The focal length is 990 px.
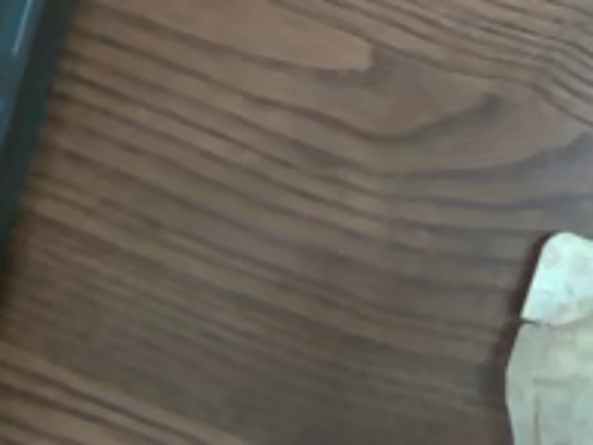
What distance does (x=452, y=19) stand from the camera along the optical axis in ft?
0.959

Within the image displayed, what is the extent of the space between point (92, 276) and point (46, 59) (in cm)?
6.3

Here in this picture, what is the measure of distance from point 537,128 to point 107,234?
5.14 inches

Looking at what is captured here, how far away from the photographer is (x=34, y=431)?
314 mm

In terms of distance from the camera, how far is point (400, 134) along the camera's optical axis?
11.56 inches

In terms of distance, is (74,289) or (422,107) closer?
(422,107)

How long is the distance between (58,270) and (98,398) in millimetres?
39

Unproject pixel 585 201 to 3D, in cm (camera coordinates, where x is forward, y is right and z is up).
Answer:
(27.9, 8.3, 0.7)

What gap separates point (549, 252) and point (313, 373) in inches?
3.11

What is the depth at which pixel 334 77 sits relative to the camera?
0.983 ft

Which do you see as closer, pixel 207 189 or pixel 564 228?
pixel 564 228

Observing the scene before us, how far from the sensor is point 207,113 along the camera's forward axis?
30.8 cm

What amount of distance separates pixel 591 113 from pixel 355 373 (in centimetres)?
10.3

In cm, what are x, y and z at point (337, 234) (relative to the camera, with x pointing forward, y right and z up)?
(29.6, 1.3, -0.4)

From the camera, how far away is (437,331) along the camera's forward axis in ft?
0.941

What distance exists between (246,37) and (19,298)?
0.103 meters

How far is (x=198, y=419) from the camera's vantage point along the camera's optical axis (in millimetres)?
302

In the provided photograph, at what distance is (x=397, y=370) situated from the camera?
289 mm

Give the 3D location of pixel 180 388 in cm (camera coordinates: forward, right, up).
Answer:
(30.4, -3.3, -5.0)

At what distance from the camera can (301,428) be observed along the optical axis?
0.295 metres
